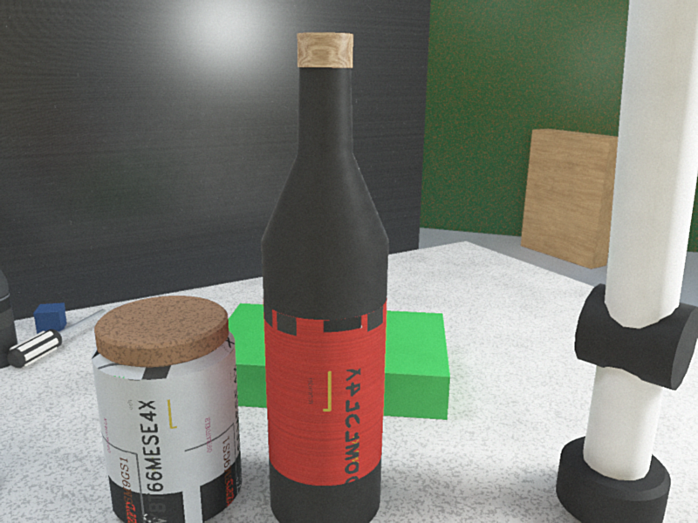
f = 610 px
[INFO] the screwdriver @ column 44, row 343 depth from viewpoint: 60.7 centimetres.
[INFO] the jar @ column 168, row 409 depth from viewpoint: 35.4 centimetres.
[INFO] the bottle @ column 325, row 309 depth from viewpoint: 33.5 centimetres.
[INFO] the block @ column 50, row 317 depth from viewpoint: 66.2 centimetres.
[INFO] the spot at pixel column 152, row 366 depth from viewpoint: 34.8 centimetres.
